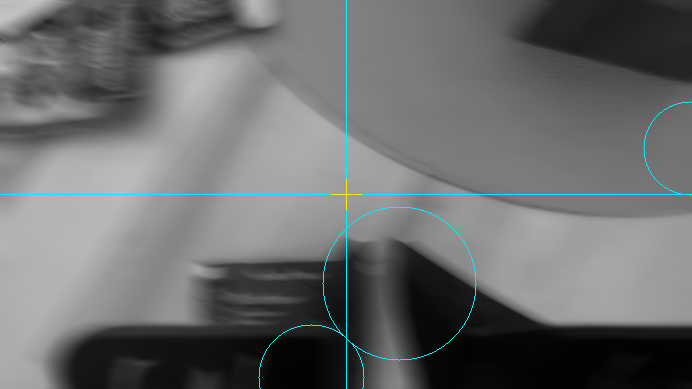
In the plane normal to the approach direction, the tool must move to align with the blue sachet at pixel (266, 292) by 41 mm left and 23 mm down.
